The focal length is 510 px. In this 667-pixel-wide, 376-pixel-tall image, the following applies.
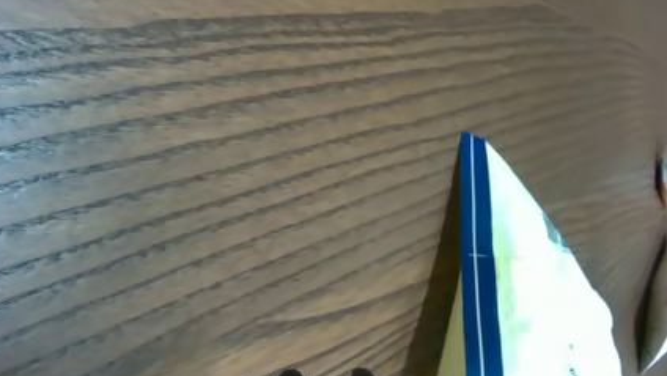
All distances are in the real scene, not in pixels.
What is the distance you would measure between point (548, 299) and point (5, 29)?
210mm

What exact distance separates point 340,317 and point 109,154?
0.296ft

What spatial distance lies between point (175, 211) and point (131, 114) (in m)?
0.025

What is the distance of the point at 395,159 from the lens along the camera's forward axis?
0.634 feet

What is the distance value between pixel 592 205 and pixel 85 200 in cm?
37.6

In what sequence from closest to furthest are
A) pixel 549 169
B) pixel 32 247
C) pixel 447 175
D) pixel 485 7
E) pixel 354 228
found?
pixel 32 247 < pixel 354 228 < pixel 447 175 < pixel 485 7 < pixel 549 169

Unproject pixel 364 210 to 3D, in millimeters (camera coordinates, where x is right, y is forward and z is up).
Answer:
(10, 178, -8)

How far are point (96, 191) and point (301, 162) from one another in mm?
63

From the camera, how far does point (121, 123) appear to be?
11.3 cm

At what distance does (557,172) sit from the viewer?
33.2 cm

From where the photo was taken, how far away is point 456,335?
195mm

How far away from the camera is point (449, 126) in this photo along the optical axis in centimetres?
22.6

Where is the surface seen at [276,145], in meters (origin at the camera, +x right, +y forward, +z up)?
(-0.017, 0.148, 0.012)

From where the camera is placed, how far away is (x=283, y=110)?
151 mm

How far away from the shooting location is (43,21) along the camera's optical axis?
0.102 metres

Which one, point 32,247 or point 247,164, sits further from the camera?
point 247,164

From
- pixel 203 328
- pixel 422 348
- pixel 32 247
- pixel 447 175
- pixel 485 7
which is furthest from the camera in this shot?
pixel 485 7

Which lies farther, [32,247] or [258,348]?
[258,348]

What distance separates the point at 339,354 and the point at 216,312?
52 millimetres

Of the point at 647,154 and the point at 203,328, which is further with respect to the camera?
the point at 647,154

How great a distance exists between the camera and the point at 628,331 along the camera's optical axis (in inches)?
18.41

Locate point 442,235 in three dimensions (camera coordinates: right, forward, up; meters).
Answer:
(0.046, 0.218, -0.020)

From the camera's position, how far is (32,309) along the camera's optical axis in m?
0.097
